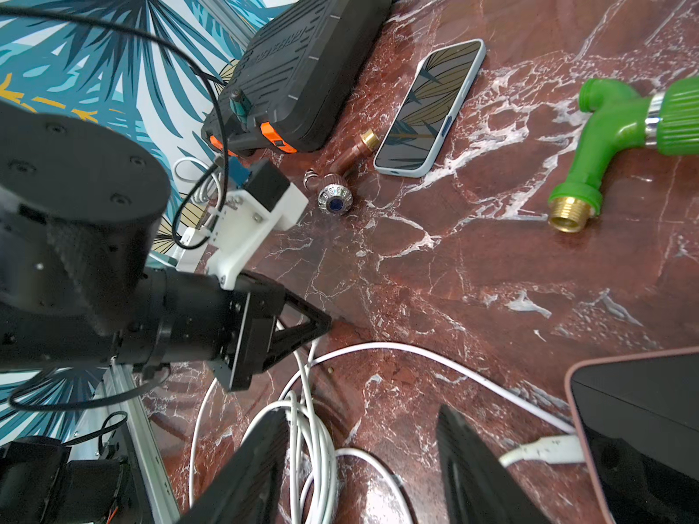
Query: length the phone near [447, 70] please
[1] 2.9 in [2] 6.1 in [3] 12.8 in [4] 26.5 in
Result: 2
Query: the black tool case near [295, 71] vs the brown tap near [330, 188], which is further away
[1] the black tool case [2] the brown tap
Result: 1
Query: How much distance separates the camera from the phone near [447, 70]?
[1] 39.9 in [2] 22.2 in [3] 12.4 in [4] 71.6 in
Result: 3
